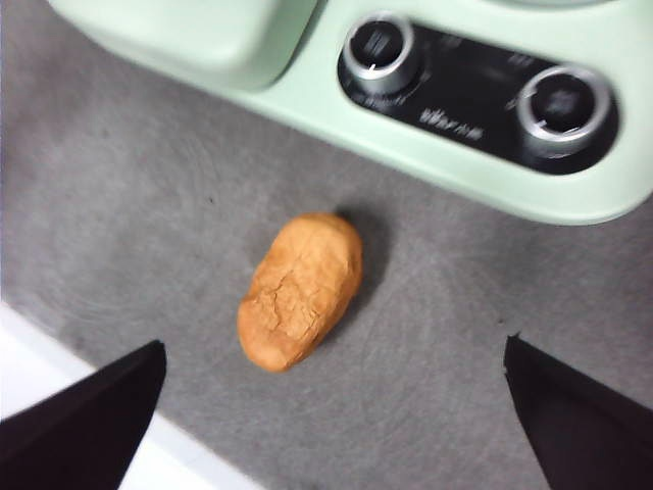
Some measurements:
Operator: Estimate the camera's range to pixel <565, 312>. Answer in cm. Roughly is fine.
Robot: I'd estimate 24 centimetres.
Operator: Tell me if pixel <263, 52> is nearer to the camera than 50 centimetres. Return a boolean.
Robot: True
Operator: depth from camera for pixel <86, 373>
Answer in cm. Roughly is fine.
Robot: I'd say 33 centimetres.
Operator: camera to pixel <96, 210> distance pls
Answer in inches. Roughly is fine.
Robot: Pixel <96, 210> sits about 14 inches away.
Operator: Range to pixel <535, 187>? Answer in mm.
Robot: About 205 millimetres.
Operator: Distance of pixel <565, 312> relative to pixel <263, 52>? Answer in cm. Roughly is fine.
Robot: 21 centimetres or so.
